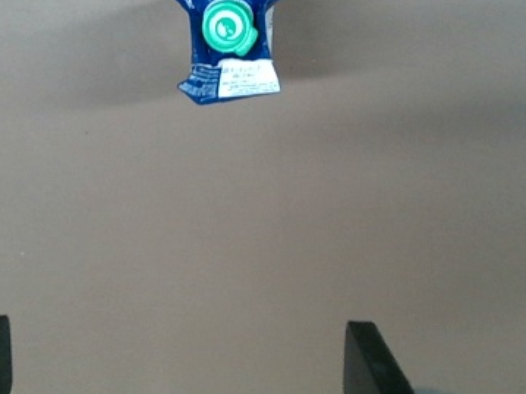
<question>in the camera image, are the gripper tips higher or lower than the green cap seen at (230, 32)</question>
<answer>Lower</answer>
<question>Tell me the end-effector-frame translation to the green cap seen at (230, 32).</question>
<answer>20 mm to the right, then 110 mm up, then 193 mm forward</answer>
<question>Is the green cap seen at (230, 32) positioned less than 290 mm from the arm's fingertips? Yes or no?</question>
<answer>Yes</answer>
